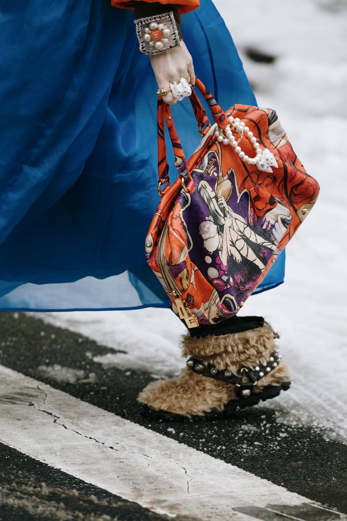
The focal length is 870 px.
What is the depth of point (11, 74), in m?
1.440
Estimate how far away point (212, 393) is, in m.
1.654
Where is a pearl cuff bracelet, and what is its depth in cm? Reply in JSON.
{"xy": [157, 33], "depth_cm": 143.5}
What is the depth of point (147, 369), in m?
2.012
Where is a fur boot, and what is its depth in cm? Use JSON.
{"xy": [213, 390], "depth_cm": 165.8}
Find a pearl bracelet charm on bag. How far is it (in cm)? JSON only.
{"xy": [231, 140], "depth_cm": 152.7}
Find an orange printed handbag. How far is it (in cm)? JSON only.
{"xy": [224, 208], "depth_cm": 153.7}
